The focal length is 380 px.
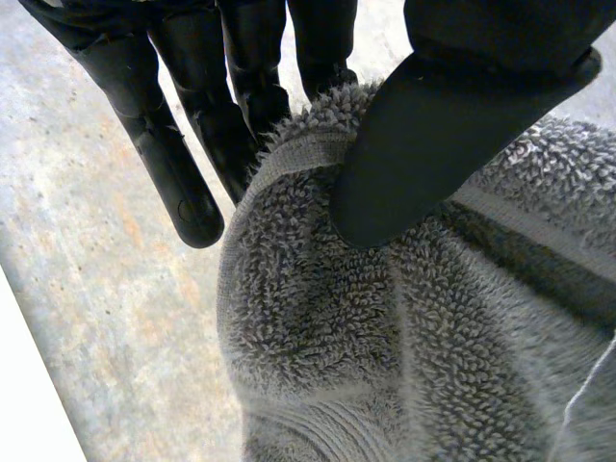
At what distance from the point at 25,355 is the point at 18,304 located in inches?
3.47

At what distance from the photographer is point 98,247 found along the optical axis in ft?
2.219

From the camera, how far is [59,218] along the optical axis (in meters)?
0.674

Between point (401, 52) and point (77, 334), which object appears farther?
point (401, 52)

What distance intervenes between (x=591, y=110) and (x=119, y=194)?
3.418 ft

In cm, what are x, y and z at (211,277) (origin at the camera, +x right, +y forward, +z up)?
(-18.0, 69.8, -8.0)

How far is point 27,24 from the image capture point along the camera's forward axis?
710mm

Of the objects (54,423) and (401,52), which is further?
(401,52)

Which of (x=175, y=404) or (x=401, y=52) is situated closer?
(x=175, y=404)

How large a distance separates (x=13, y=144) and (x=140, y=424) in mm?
550

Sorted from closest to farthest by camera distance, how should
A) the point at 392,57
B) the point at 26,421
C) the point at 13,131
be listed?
the point at 26,421 → the point at 13,131 → the point at 392,57

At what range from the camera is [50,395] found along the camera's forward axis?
0.625m

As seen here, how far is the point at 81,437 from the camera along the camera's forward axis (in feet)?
2.074

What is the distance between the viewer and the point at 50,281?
0.658 m

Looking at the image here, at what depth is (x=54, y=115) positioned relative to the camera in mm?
696

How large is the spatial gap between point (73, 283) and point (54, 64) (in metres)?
0.415

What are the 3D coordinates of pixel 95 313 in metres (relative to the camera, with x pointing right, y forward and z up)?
(-0.376, 0.661, -0.139)

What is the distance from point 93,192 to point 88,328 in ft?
0.798

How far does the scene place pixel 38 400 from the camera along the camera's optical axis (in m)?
0.607

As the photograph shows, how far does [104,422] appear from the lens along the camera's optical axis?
640 millimetres

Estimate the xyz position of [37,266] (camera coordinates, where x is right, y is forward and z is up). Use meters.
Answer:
(-0.478, 0.658, -0.056)

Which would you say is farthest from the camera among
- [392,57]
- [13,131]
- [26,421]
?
[392,57]

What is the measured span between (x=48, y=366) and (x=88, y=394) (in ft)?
0.268
